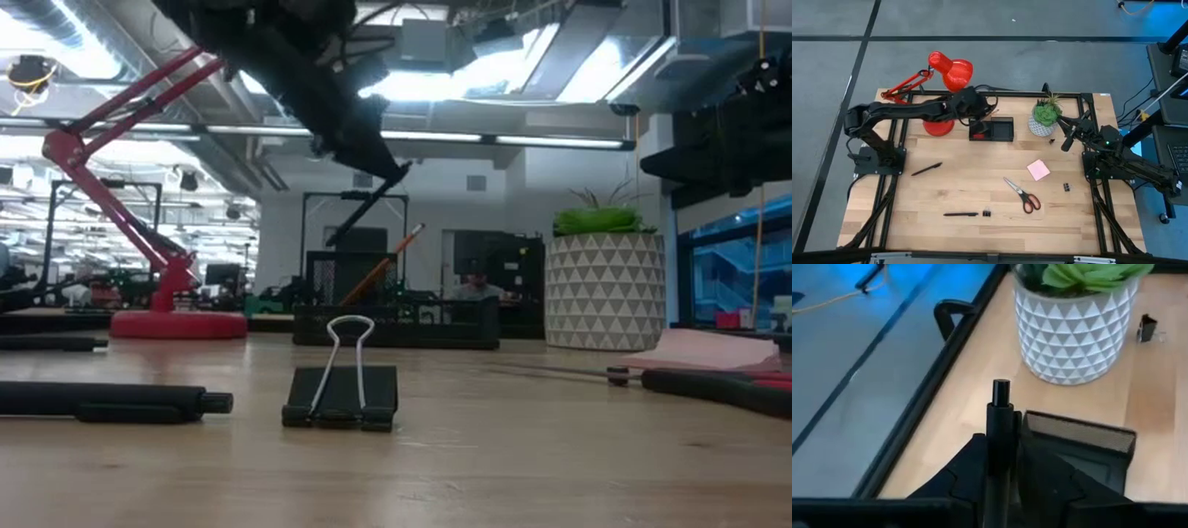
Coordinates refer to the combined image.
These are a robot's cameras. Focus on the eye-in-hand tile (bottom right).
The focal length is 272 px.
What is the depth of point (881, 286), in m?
2.285
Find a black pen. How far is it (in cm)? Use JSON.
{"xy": [999, 418], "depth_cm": 10.1}
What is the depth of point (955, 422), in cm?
34.8
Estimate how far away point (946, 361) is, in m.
0.402
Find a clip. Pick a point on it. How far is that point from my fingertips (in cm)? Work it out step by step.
Where the fingertips would meet: at (999, 449), depth ≈ 11.0 cm
Clip: at (1147, 329), depth ≈ 34.1 cm
Ahead = object depth - fingertip depth = 34.1 - 11.0 = 23.1 cm
Right of the fingertips ≈ 20.9 cm
Down from the fingertips ≈ -11.1 cm
Straight-line distance = √(ahead² + right² + down²) = √(23.1² + 20.9² + (-11.1)²) = 33.1 cm
